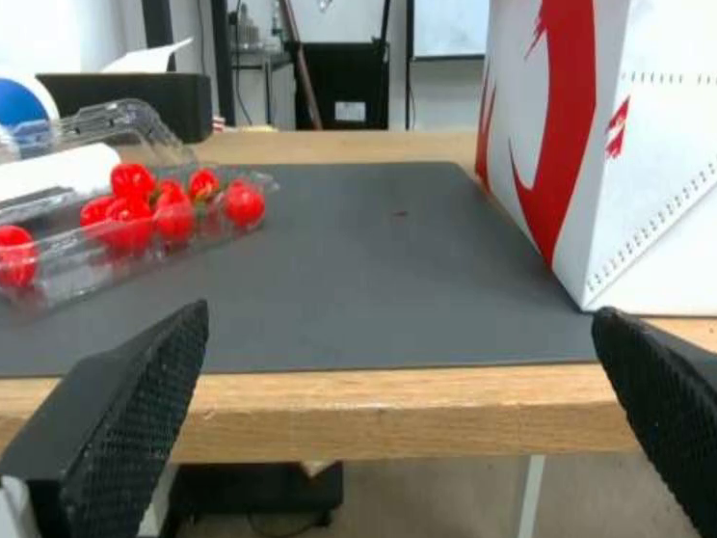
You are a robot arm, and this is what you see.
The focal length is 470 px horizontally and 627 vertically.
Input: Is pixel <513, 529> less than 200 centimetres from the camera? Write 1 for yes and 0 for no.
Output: 1
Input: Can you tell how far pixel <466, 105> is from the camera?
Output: Approximately 271.1 centimetres.
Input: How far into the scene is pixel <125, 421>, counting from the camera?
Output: That's 8.0 centimetres.
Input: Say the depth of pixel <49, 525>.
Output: Depth: 6.6 centimetres.
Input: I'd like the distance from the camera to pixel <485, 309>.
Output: Around 26.2 centimetres.
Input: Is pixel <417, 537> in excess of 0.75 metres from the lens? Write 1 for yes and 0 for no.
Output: 1
